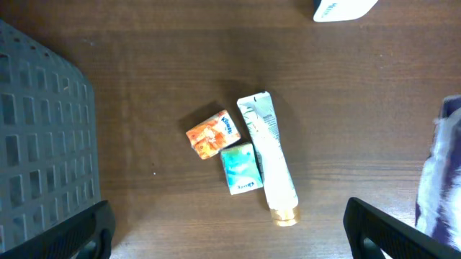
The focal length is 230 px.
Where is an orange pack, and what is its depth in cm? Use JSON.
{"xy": [215, 133], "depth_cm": 37.3}
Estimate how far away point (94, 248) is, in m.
0.083
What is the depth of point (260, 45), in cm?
39.6
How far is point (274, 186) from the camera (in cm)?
35.6
